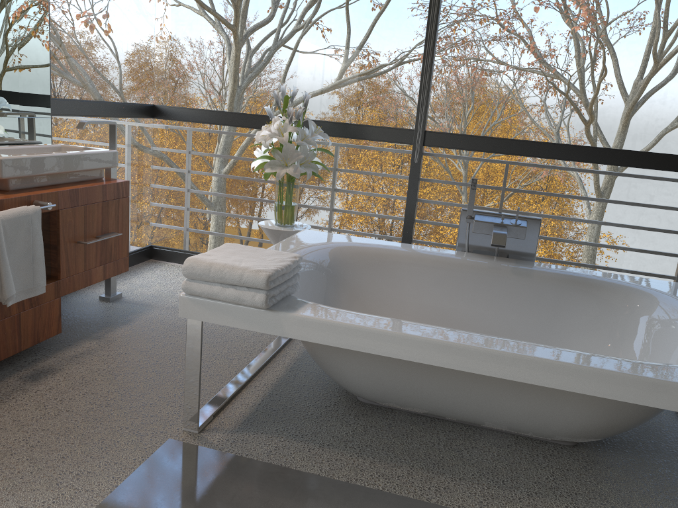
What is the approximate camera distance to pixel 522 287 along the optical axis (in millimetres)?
2775

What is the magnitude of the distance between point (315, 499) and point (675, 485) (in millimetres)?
1253

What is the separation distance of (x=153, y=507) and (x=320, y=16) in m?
14.8

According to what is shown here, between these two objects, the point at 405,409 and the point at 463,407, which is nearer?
the point at 463,407

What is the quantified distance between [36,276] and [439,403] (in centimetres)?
165

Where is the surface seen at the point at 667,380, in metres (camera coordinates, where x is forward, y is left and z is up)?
(1.63, -0.91, -0.37)

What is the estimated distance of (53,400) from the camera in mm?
2197

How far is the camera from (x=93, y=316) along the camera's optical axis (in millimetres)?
3045

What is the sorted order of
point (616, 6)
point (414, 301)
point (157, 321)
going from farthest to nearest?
point (616, 6)
point (157, 321)
point (414, 301)

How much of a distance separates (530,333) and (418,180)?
1240 mm

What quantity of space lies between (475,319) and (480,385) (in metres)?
0.80

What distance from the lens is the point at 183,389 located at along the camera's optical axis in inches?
93.4

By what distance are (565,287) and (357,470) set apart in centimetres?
139

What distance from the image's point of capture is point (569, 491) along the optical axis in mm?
1928

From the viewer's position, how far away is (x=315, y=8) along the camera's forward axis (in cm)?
1484

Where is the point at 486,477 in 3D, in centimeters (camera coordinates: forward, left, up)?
(196, -49, -77)

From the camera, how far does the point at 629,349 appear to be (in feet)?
8.28

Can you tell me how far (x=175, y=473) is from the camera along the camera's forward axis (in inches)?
72.3

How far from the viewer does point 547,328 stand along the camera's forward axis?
2722mm

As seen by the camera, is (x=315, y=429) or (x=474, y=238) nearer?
(x=315, y=429)

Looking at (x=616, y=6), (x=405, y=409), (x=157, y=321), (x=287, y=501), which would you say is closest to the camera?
(x=287, y=501)

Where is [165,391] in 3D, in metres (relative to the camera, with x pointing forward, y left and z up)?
(2.34, 0.69, -0.57)

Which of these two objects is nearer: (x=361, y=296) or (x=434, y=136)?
(x=361, y=296)
